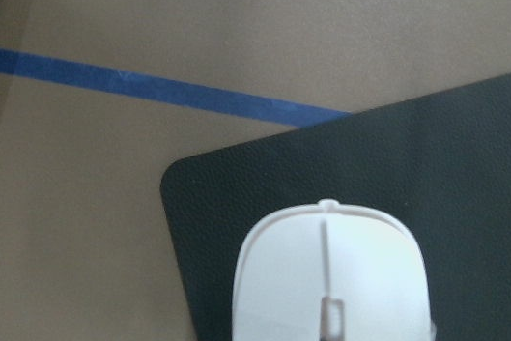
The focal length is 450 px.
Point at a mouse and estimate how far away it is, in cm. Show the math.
Pixel: (330, 285)
Endpoints: (234, 285), (427, 285)
Size in pixels = 427 - 234 = 193 px
Actual size: about 6.6 cm
Distance from the camera = focal length * actual size / size in pixels = 450 * 6.6 / 193 = 15.4 cm
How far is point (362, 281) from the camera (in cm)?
14.4
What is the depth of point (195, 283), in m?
0.174
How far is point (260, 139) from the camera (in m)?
0.185
